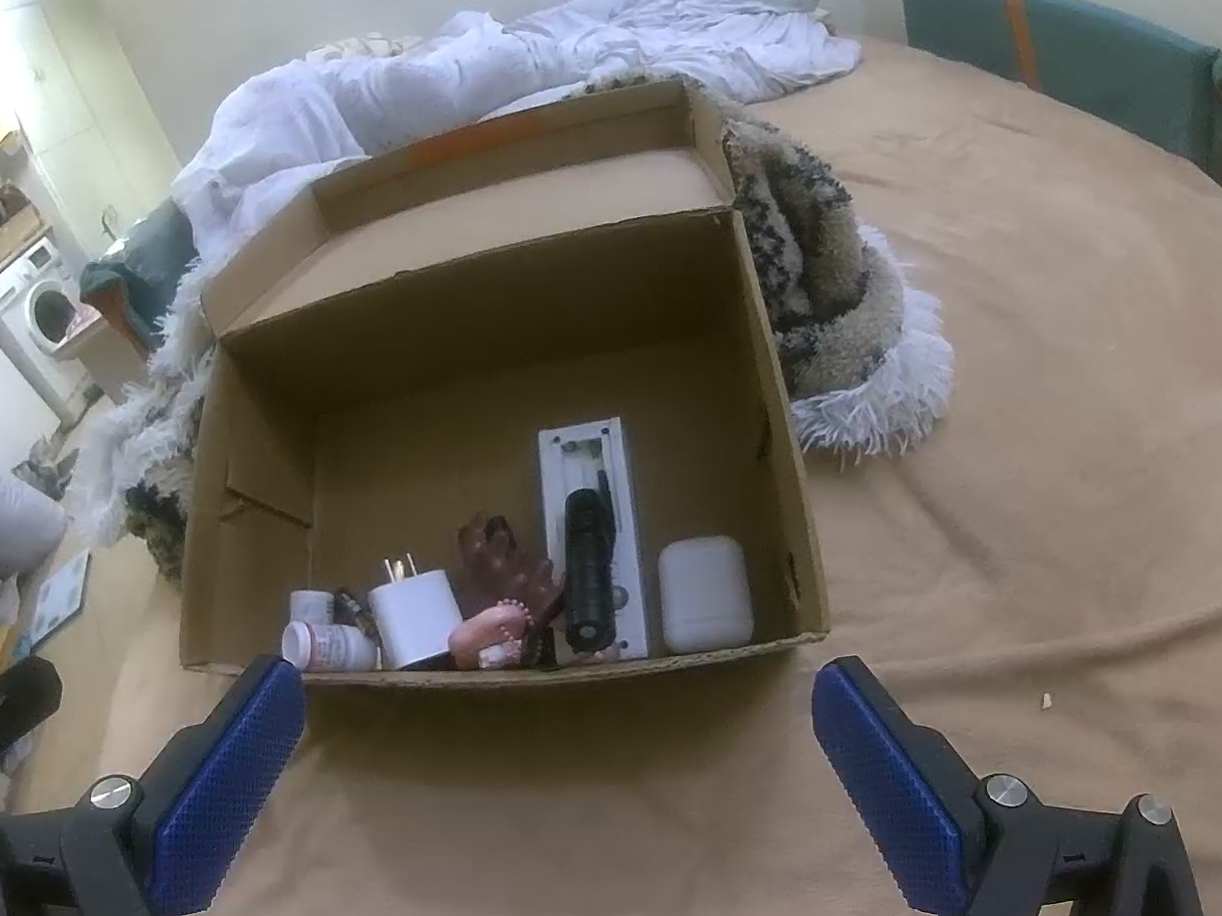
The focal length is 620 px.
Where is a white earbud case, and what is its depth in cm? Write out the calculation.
Position in the image: (703, 593)
Edge pixels: (698, 537), (711, 651)
Apparent size = √((711 − 698)² + (651 − 537)²) = 115 px
Actual size ≈ 5.5 cm
Distance = focal length × actual size ÷ apparent size = 620 × 5.5 ÷ 115 = 29.7 cm
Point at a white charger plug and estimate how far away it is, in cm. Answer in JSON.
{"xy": [414, 610], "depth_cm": 29.3}
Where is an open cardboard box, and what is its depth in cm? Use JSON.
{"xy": [776, 415], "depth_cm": 22.3}
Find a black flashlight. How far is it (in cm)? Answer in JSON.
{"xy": [587, 564], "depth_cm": 25.7}
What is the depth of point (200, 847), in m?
0.064
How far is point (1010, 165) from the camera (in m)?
0.518
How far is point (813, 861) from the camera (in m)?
0.197
